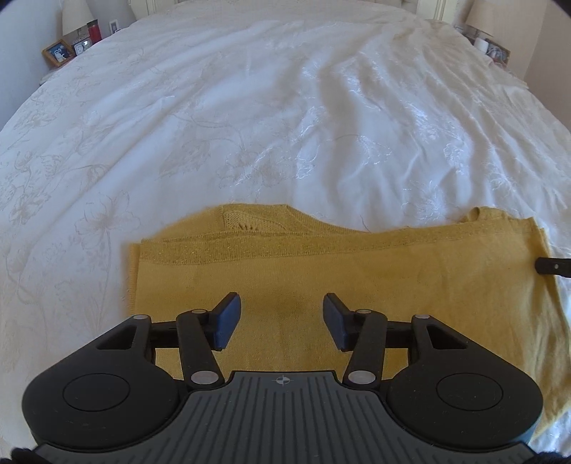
white embroidered bedspread position in the image: 249,106
depth at the point at 376,280: 18.1 centimeters
camera depth of the point at 489,308: 16.8 centimeters
